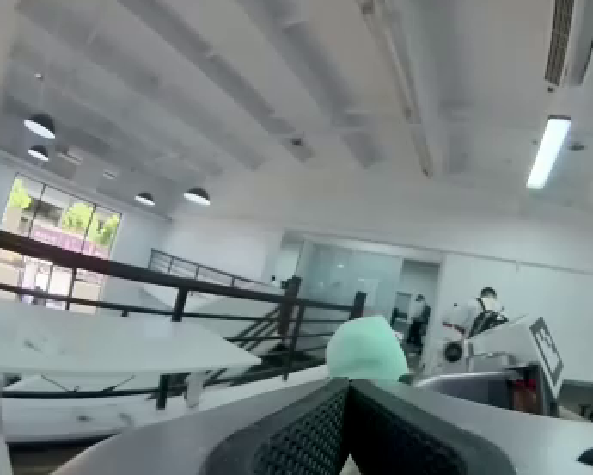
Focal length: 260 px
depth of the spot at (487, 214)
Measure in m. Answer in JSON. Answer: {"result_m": 3.584}
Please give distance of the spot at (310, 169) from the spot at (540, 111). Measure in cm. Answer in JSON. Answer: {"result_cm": 454.6}
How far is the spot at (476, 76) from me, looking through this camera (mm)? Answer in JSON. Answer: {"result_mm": 2265}
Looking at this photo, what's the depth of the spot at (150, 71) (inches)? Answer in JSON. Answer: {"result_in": 166.5}
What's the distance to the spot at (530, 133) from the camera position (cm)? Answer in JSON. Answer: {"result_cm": 250.4}
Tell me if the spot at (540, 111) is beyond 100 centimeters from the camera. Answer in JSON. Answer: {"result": true}
